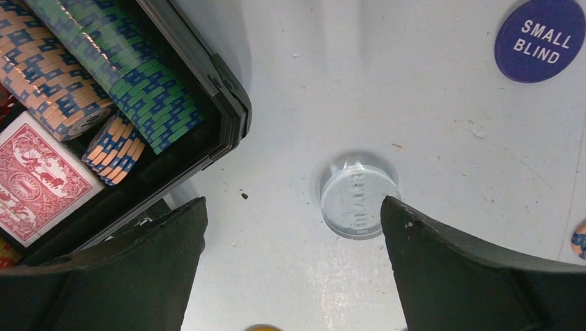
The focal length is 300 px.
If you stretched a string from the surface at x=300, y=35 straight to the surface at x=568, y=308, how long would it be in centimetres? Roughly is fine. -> 17
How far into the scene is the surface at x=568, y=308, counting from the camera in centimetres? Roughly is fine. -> 5
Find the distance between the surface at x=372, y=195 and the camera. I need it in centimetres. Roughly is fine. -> 21
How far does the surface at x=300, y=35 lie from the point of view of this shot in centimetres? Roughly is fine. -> 18
